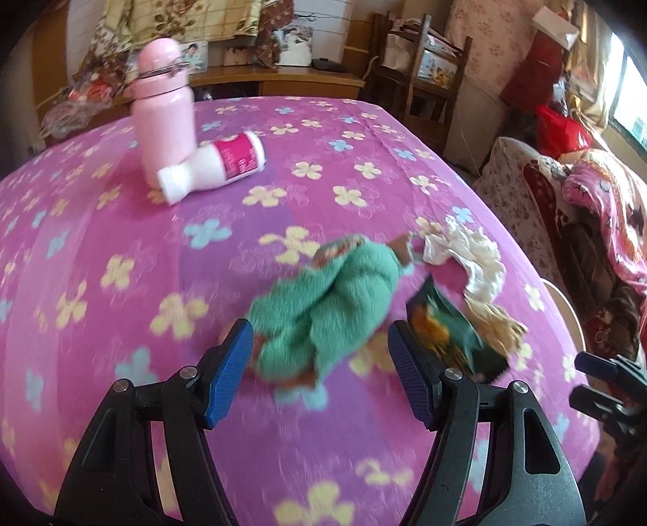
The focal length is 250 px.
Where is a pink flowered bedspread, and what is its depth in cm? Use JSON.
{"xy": [121, 227], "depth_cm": 19.3}
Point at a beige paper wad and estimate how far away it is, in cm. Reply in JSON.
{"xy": [500, 328], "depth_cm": 13.8}
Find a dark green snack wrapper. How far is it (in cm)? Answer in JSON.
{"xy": [441, 328], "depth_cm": 14.3}
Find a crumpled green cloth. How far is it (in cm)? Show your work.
Location: (324, 300)
Edges: (301, 270), (367, 341)
Apparent size = √((367 − 301)² + (341 − 270)²) = 97 px
True size ≈ 5.8 cm
Distance from the camera = focal length × true size / apparent size = 250 × 5.8 / 97 = 14.9 cm
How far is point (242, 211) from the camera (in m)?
0.228
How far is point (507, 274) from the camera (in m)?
0.236
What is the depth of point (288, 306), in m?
0.138
